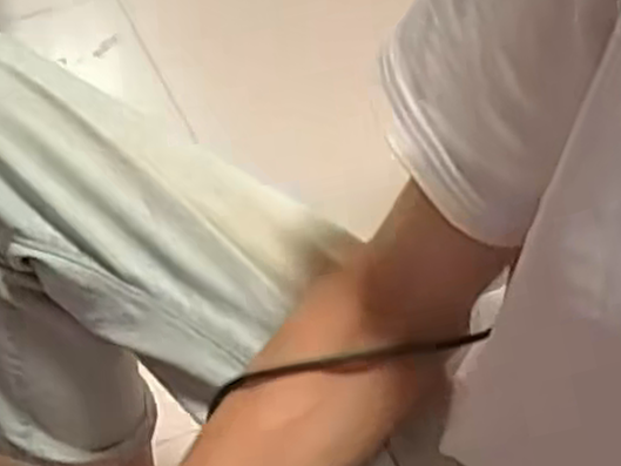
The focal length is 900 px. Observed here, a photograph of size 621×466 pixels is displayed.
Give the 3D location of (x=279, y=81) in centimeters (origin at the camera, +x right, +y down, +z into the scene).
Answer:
(-6.4, -29.5, 179.2)

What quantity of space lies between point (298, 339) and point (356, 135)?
4.816 ft

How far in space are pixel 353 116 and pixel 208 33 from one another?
0.361 metres

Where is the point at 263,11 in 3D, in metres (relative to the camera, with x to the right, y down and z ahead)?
(-0.090, -0.404, 1.679)

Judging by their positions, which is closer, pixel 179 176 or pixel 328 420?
pixel 328 420

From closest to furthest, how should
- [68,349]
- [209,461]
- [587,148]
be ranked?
[587,148], [209,461], [68,349]

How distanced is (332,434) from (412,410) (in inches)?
1.91

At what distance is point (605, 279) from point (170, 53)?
1.392 m

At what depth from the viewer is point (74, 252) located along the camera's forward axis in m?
0.504

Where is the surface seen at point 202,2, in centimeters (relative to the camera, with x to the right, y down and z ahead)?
(-19.5, -41.0, 162.2)

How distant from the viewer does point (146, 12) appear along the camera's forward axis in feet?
5.145

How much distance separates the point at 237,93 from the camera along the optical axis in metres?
1.794

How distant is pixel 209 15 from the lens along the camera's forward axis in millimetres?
1645

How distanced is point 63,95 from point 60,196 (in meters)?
0.058

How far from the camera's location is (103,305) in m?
0.518

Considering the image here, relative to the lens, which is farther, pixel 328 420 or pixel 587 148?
pixel 328 420

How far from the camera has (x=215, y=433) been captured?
18.64 inches

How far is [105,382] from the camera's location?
2.081 ft

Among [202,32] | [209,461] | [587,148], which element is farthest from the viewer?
[202,32]

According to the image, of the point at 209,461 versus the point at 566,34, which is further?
the point at 209,461

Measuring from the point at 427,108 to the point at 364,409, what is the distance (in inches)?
6.63

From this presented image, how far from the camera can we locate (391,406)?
1.596ft

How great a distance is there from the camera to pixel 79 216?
0.499 m
